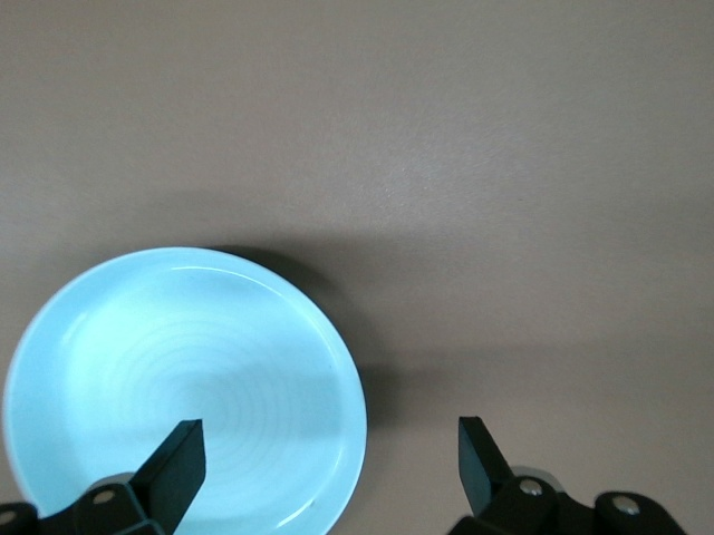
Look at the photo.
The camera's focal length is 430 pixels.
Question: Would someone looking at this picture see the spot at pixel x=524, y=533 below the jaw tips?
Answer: yes

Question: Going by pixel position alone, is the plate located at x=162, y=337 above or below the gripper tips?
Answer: above

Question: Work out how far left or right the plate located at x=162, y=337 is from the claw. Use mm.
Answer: left 98

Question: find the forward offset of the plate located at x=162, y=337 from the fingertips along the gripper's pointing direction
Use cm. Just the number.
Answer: 7.6

